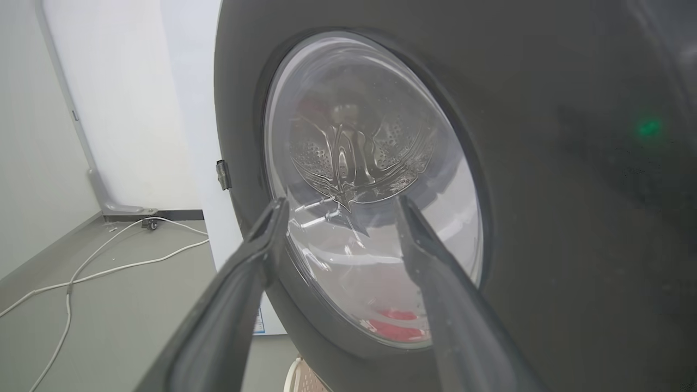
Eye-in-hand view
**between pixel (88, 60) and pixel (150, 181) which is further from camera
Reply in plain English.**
Pixel (150, 181) sits farther back.

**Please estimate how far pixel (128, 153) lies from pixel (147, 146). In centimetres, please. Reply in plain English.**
roughly 8.9 centimetres

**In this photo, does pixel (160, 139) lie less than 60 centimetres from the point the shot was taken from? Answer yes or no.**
no

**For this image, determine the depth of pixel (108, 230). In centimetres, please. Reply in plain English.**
Around 107.0 centimetres.

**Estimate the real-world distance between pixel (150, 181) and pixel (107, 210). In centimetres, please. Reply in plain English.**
Roughly 22.8 centimetres in a straight line.

